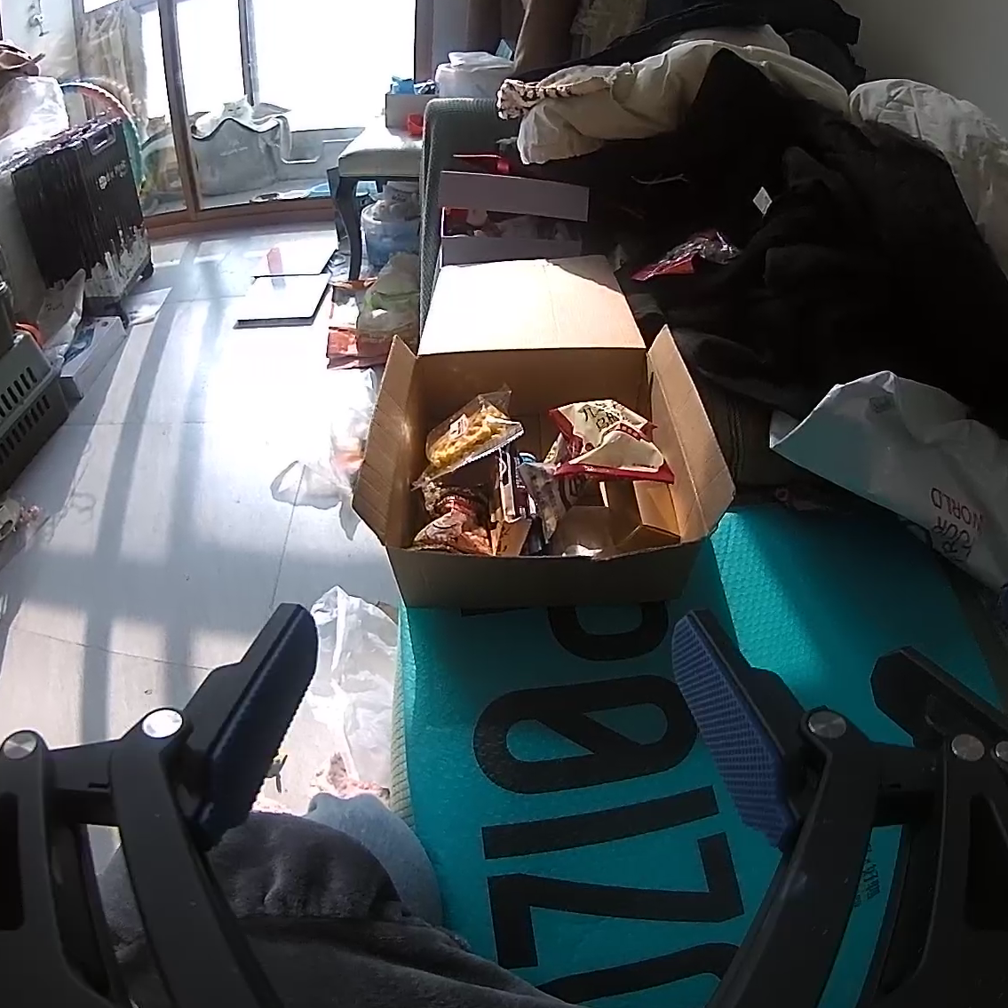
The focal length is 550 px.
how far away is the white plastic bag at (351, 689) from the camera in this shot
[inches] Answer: 22.8 inches.
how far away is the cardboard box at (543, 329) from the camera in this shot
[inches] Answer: 21.7 inches.
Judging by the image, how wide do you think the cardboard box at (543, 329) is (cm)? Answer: 26.7 centimetres.
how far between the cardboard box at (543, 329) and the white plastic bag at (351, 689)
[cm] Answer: 45.7 centimetres.
